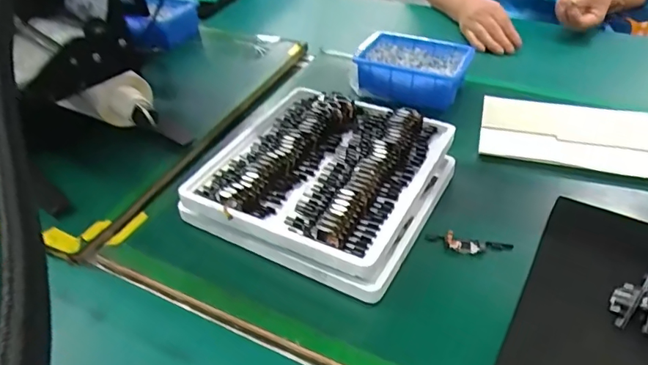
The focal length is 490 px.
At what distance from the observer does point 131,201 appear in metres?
0.51

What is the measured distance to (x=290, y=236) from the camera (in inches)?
15.51

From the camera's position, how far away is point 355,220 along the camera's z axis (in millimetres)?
399

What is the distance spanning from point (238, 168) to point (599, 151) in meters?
0.40

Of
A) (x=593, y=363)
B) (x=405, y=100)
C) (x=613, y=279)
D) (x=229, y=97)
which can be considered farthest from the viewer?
(x=229, y=97)

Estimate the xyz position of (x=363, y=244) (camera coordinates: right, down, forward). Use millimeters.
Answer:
(32, 50, 392)

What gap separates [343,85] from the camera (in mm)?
645

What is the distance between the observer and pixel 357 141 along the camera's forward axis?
0.50 metres

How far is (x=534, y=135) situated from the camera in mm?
570

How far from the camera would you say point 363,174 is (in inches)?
17.12

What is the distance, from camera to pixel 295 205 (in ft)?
1.39

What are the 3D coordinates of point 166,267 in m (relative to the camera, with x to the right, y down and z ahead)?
(-0.143, 0.077, 0.440)

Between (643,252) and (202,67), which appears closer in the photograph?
(643,252)

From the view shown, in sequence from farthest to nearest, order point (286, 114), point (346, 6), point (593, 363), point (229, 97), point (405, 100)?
point (346, 6) > point (229, 97) > point (405, 100) > point (286, 114) > point (593, 363)

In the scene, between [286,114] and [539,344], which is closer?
[539,344]

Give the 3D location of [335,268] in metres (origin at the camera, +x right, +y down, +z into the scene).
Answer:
(0.009, 0.069, 0.388)

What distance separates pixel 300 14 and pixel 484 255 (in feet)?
2.79

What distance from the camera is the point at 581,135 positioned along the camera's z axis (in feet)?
1.86

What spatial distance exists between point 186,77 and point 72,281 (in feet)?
1.19

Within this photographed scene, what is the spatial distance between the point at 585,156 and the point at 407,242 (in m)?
0.26

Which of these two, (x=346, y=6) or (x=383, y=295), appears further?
(x=346, y=6)

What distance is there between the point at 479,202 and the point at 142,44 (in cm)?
42.5

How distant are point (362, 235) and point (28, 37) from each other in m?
0.28
